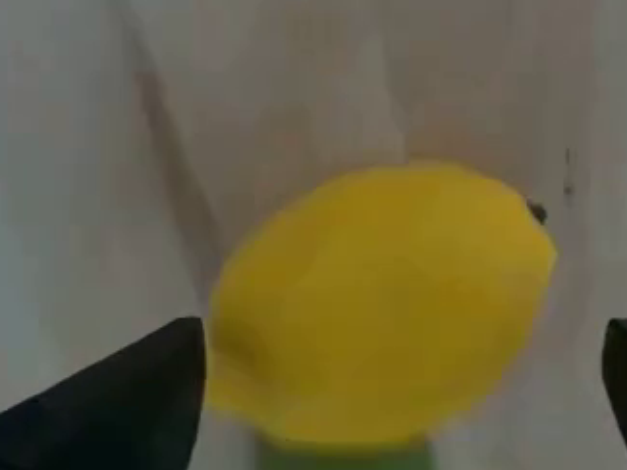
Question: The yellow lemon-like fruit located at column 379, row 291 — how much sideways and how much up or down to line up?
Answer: 6 mm to the left, 3 mm up

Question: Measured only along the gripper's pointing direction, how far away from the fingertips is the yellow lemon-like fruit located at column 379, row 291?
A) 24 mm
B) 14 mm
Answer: B

